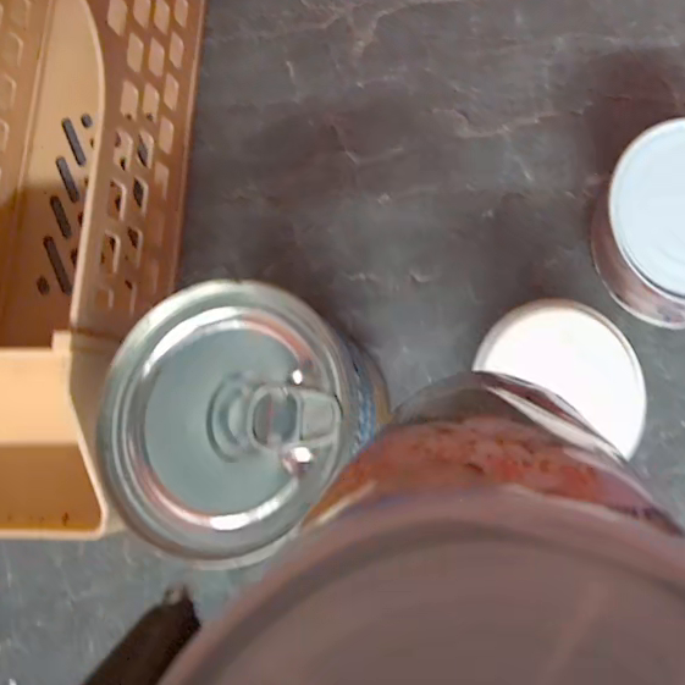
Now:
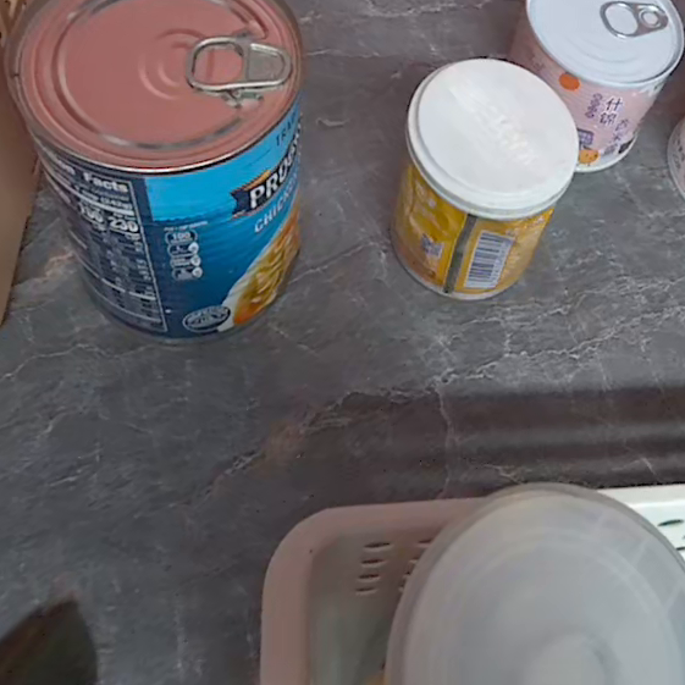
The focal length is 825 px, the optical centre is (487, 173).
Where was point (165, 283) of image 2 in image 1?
hidden
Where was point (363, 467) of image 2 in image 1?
hidden
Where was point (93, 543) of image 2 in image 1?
out of view
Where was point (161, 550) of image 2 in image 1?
out of view
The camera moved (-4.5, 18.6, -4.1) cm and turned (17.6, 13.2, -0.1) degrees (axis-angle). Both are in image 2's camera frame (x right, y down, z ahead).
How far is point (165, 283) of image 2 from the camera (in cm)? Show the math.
Match in image 1: hidden, so can't triangulate
Depth ≈ 28.0 cm
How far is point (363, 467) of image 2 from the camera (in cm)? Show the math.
Match in image 1: hidden, so can't triangulate
Depth ≈ 30.8 cm
